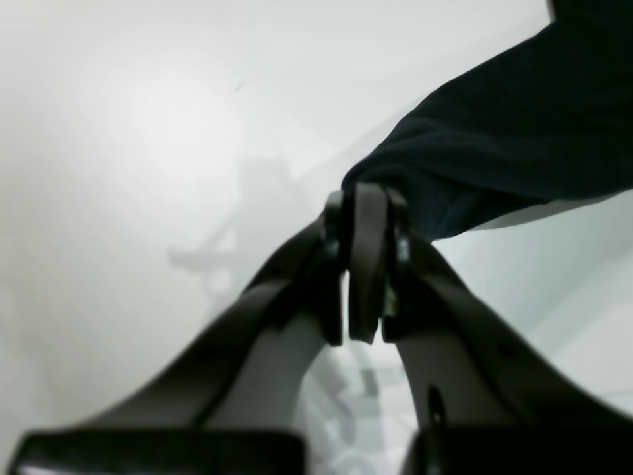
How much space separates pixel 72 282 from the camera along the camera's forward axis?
376 millimetres

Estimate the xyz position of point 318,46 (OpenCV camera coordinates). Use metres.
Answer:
(0.004, -0.184, 0.348)

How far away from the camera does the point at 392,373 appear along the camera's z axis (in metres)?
0.306

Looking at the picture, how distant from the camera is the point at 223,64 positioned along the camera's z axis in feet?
1.203

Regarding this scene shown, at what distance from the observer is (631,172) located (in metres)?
0.263

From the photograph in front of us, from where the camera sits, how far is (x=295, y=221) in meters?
0.336

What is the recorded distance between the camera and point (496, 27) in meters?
0.315

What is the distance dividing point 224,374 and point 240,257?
28.9 centimetres

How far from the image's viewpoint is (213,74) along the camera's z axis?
36.7 centimetres

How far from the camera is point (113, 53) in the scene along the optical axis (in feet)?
1.285

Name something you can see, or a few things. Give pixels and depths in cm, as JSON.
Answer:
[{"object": "shirt", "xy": [574, 112], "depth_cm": 27.4}]

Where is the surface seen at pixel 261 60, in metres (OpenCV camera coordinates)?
(-0.052, -0.173, 0.359)

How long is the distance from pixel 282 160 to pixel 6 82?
0.313 meters

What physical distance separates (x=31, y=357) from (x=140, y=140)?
0.237 meters

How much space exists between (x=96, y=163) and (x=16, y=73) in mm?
141
